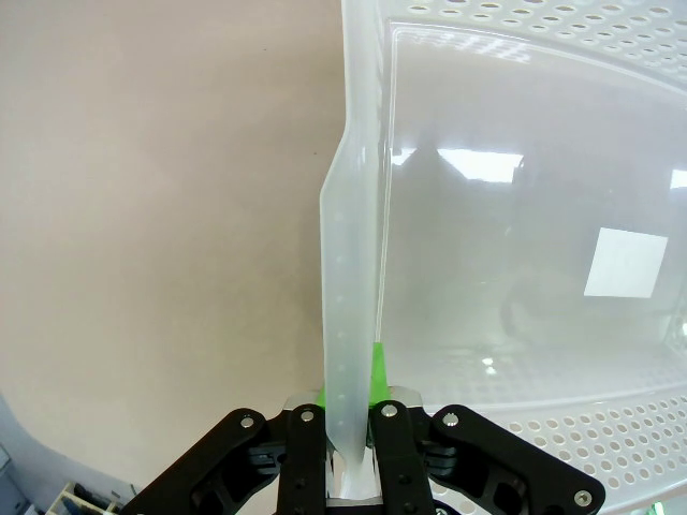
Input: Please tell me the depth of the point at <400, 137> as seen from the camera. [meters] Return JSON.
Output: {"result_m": 0.172}
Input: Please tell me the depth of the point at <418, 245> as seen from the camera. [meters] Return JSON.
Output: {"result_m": 0.197}
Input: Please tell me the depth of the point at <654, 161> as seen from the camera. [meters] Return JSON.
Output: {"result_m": 0.153}
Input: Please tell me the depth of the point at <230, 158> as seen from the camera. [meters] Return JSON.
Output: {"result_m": 0.177}
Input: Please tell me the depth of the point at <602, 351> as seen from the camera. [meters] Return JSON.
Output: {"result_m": 0.211}
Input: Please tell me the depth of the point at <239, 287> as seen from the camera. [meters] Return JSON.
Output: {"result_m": 0.203}
